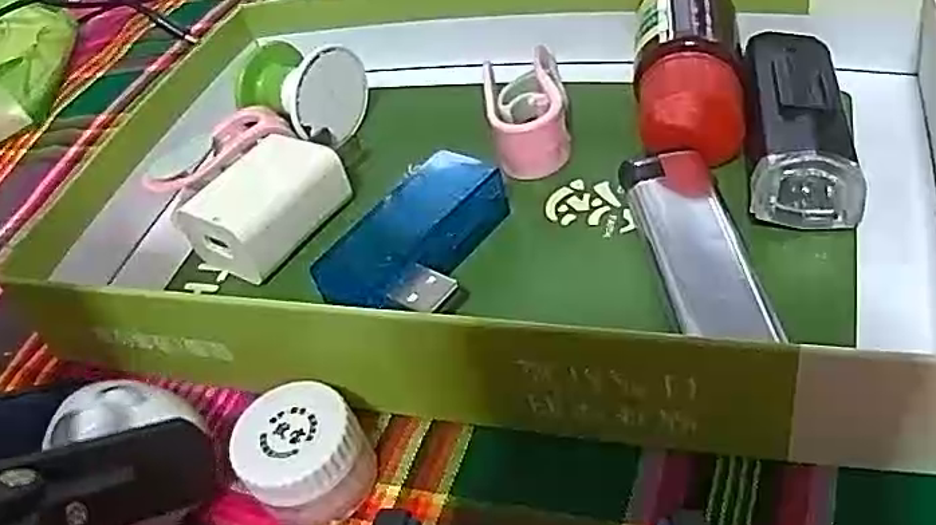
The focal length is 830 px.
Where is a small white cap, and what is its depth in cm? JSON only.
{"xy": [302, 454], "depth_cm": 15.5}
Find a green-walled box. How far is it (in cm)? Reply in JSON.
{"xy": [889, 368], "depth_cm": 12.6}
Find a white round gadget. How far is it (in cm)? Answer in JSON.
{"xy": [115, 405], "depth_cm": 16.8}
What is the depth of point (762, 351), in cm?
13.0
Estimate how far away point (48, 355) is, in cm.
22.0
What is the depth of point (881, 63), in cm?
22.9
